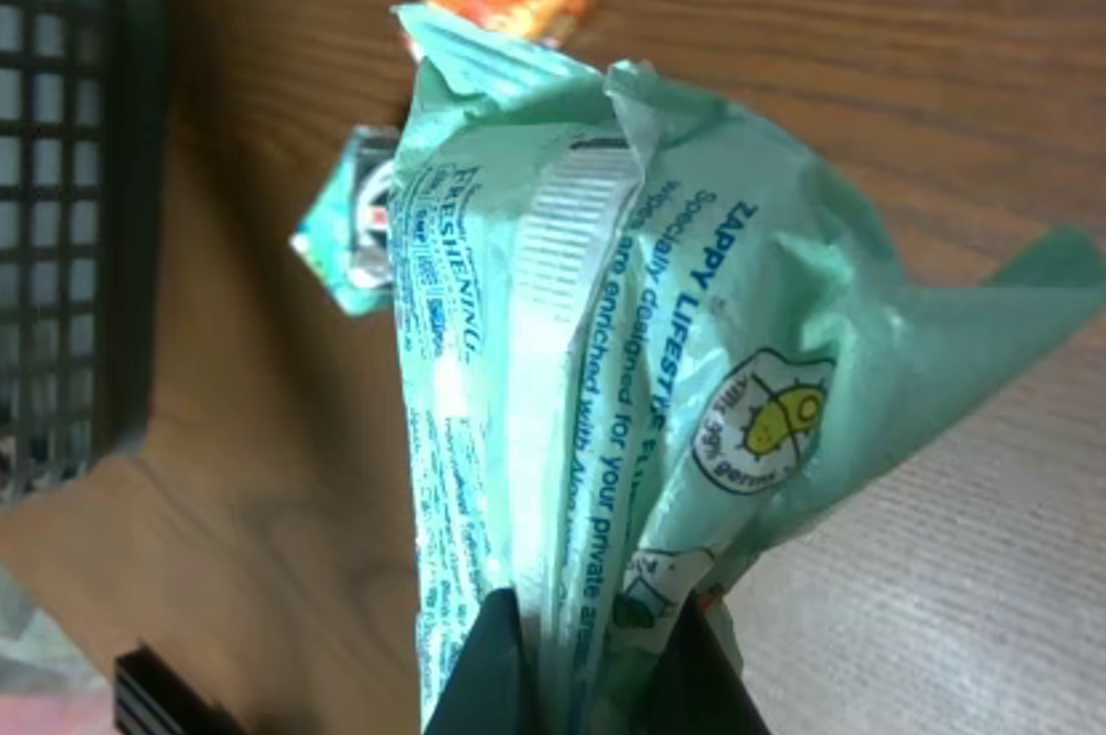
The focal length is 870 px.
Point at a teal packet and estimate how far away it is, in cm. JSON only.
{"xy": [339, 238], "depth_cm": 39.3}
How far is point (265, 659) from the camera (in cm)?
53.8
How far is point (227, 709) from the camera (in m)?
0.574
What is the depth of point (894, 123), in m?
0.268
